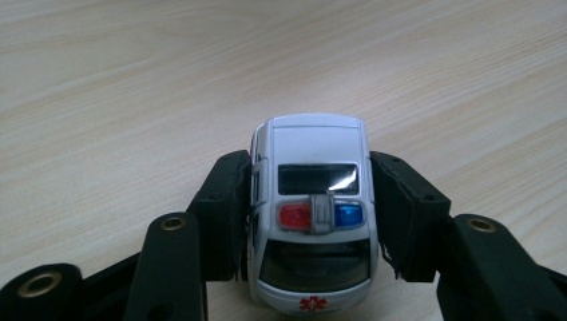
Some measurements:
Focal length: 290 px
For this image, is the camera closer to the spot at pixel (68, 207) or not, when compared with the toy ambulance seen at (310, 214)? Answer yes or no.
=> No
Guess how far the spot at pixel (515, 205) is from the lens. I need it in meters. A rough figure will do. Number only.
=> 0.12
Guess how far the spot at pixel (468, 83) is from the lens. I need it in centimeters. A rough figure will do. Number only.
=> 15
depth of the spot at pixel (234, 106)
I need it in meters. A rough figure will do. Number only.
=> 0.14
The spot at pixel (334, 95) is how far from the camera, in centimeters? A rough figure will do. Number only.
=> 15
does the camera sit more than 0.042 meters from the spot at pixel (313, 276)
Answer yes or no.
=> Yes
